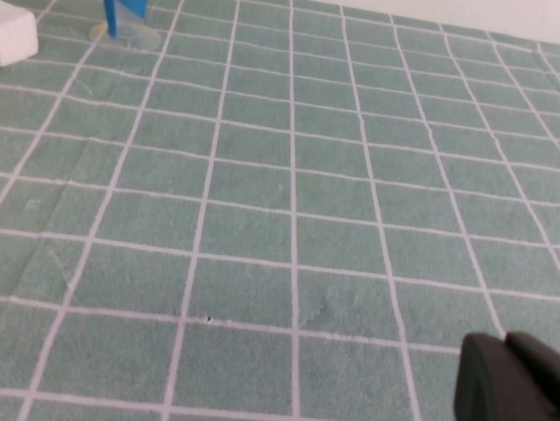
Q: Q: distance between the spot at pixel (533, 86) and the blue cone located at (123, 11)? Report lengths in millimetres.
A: roughly 348 millimetres
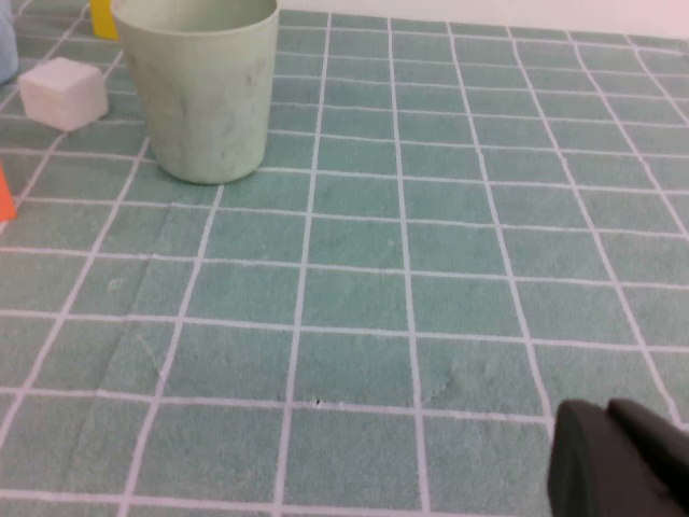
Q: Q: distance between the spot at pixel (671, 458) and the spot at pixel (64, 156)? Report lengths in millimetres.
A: roughly 352 millimetres
